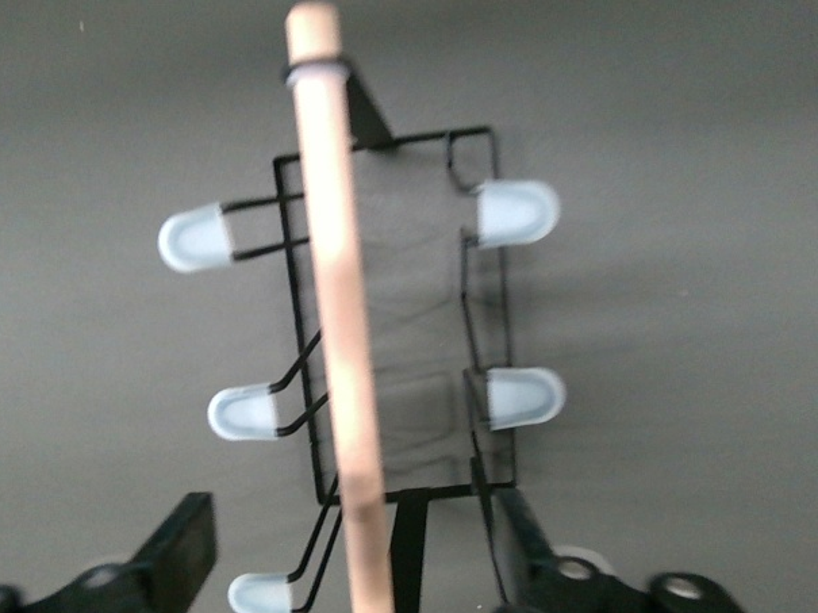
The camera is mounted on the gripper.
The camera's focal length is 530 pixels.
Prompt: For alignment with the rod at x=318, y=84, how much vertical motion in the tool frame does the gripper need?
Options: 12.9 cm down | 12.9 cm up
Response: 12.9 cm up

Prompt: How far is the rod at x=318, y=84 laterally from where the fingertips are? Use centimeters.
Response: 0.9 cm to the left.

